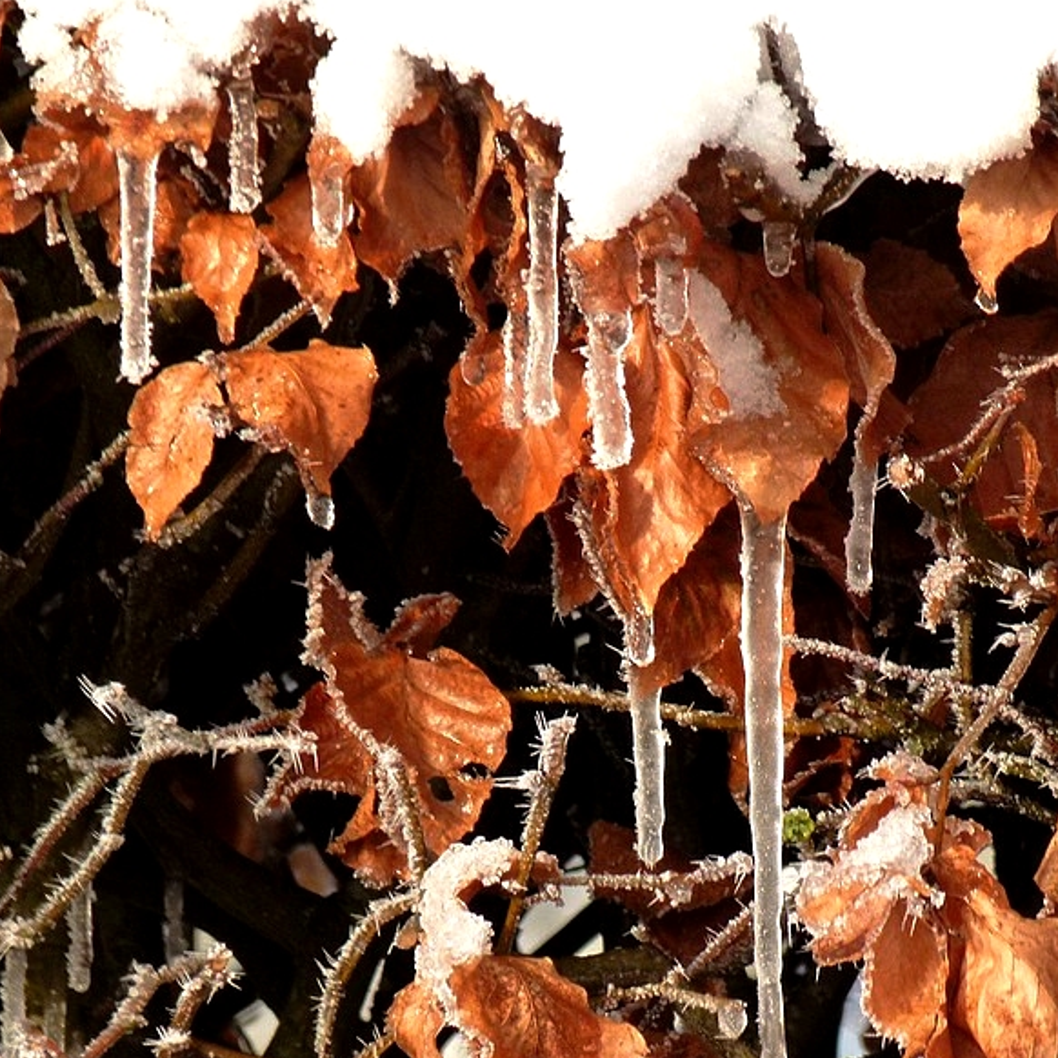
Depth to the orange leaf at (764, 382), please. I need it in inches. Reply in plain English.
I'd say 24 in.
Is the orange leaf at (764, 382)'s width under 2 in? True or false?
true
